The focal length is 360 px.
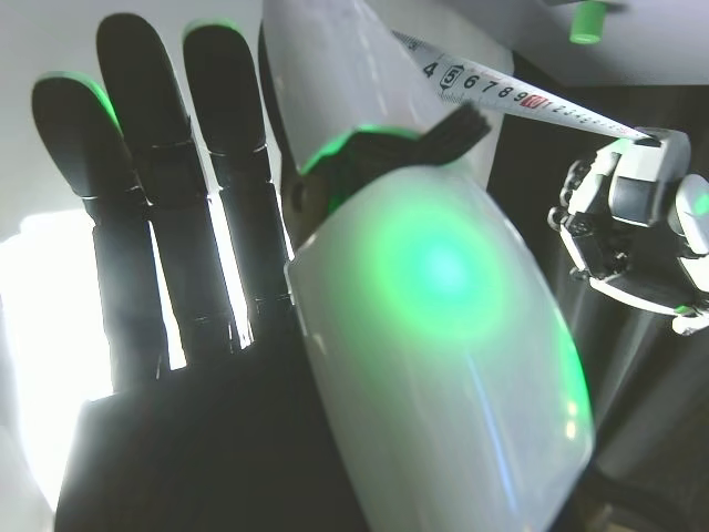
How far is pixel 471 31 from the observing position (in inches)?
20.37

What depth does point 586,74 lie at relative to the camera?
60.0cm

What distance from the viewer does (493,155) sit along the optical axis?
0.705 metres
